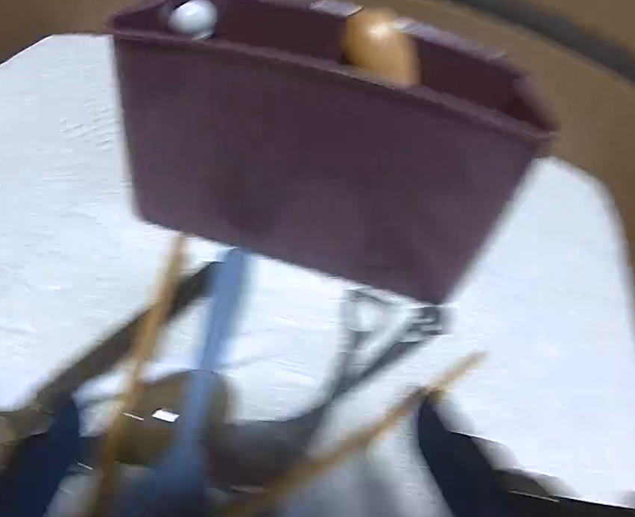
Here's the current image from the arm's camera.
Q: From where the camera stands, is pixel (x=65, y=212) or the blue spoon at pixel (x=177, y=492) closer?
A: blue spoon at pixel (x=177, y=492)
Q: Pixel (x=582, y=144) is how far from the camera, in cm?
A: 35.6
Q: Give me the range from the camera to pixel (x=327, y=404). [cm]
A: 18.3
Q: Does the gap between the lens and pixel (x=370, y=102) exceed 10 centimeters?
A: yes
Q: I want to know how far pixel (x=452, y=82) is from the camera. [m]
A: 0.215
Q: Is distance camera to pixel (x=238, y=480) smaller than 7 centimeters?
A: no
